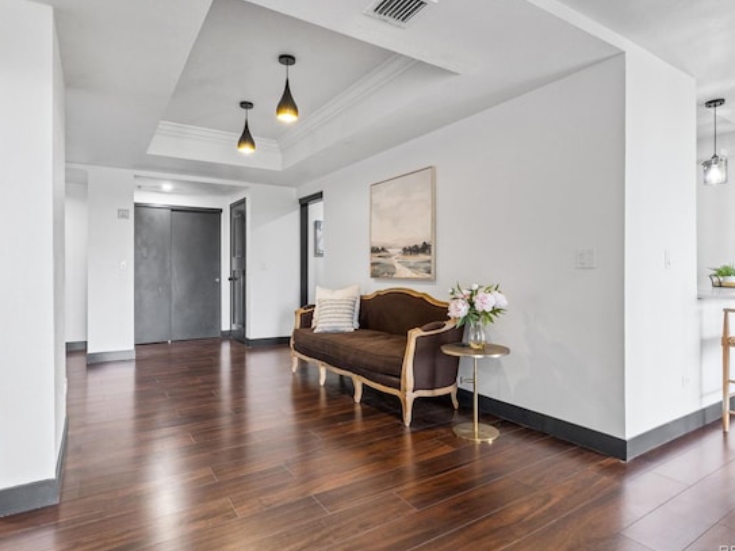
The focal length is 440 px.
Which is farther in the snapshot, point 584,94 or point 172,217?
point 172,217

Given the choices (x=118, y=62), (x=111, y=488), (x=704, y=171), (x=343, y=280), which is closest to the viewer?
(x=111, y=488)

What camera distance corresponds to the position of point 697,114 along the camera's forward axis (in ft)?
13.0

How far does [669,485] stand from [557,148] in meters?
2.15

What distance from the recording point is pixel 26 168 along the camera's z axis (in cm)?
212

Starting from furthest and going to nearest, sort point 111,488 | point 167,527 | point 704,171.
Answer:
point 704,171
point 111,488
point 167,527

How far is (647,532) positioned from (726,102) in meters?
3.61

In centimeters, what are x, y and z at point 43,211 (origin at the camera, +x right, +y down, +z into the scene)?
(-157, -31, 215)

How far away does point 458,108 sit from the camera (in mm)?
3569

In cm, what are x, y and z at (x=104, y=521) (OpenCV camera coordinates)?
(-120, 113, 203)

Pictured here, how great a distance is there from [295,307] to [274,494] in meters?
4.85

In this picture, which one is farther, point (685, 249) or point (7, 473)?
point (685, 249)

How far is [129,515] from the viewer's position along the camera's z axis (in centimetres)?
208

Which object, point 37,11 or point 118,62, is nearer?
point 37,11

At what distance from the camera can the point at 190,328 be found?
7373 mm

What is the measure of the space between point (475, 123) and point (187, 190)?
503cm

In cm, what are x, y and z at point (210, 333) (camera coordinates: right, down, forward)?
(-269, 100, 756)

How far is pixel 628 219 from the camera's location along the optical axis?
105 inches

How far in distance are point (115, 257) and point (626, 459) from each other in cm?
584

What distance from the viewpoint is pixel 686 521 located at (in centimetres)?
198

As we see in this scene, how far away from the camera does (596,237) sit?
9.20 ft

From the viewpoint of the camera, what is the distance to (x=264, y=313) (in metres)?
6.73

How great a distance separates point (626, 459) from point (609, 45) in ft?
8.12
